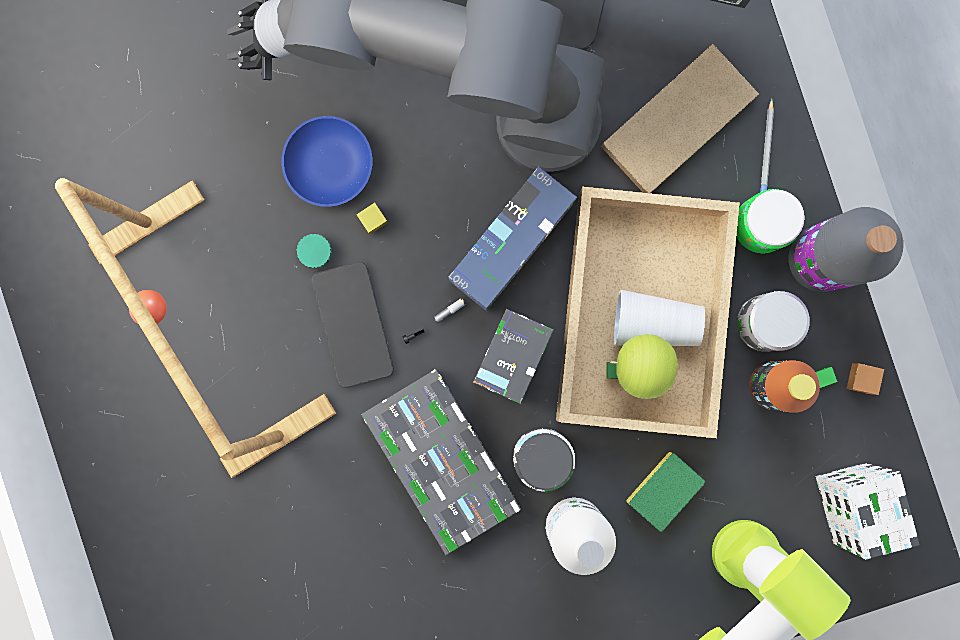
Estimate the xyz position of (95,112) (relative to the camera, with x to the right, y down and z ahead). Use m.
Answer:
(-0.508, -0.274, 2.038)

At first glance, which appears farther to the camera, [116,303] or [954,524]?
[954,524]

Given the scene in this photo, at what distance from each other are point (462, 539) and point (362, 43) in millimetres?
663

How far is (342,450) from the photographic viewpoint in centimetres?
202.4

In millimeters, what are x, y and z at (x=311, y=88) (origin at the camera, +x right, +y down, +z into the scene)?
(-223, -306, 2039)

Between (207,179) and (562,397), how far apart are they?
55.0cm

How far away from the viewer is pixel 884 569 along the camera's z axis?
79.46 inches

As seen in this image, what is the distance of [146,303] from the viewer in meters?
1.653

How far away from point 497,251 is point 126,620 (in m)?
0.685

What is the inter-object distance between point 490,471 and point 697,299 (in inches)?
13.91

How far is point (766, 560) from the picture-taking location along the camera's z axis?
1.777m

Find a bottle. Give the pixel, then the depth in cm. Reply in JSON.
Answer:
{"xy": [580, 536], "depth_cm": 177.8}

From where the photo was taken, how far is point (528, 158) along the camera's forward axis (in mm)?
2000

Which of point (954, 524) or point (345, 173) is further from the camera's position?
point (954, 524)

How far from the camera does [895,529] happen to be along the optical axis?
185.0cm

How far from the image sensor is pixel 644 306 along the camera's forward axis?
1.961 metres

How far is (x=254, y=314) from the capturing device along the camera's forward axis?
6.658 feet

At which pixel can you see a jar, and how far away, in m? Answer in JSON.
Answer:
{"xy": [769, 221], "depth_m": 1.927}
